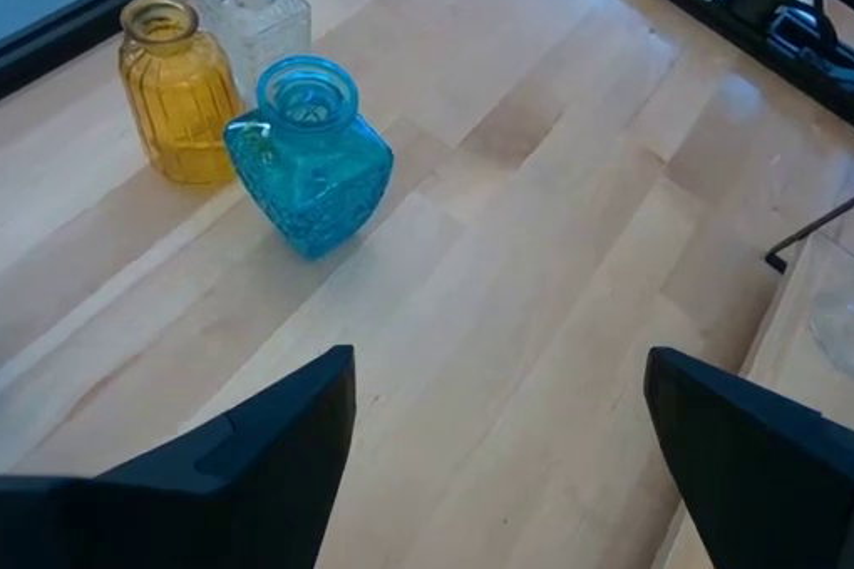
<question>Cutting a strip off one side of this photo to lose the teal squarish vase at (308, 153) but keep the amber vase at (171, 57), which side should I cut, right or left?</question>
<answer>right</answer>
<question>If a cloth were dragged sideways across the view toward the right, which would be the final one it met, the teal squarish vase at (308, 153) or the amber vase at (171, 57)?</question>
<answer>the teal squarish vase</answer>
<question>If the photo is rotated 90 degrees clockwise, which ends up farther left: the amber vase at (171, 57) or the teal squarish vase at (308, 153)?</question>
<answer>the teal squarish vase</answer>
